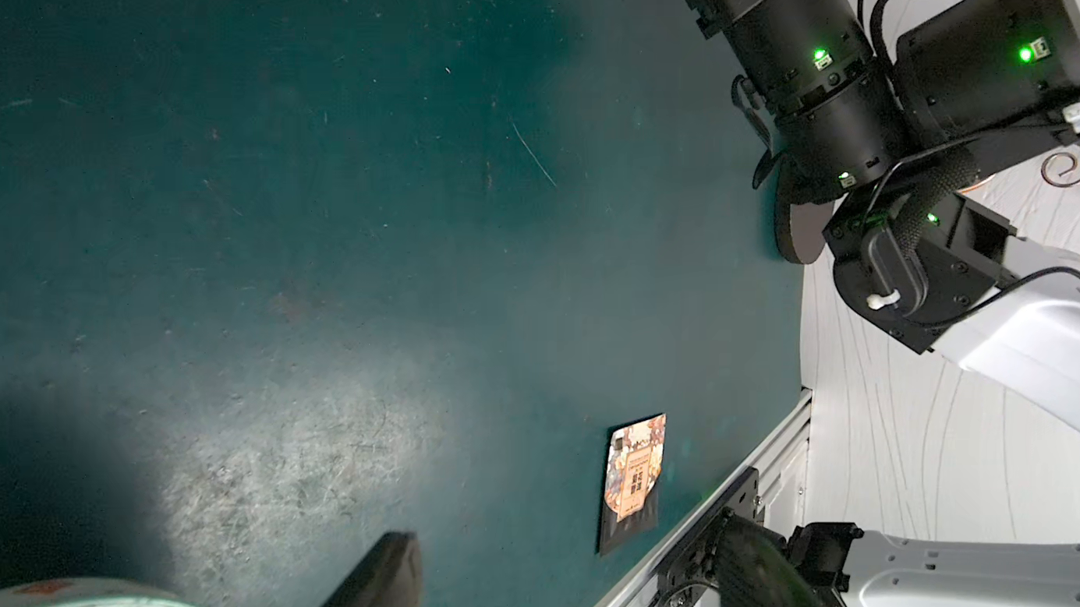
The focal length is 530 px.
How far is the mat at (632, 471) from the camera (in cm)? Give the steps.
Physical span ≈ 9.0 cm
Edge pixels: (626, 540), (638, 420)
Apparent span = sqrt((638 - 626)^2 + (540 - 420)^2) = 121 px
Depth = focal length * physical span / apparent span = 530 * 9.0 / 121 = 39.4 cm
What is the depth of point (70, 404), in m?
0.161
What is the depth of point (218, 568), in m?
0.198
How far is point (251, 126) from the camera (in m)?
0.190
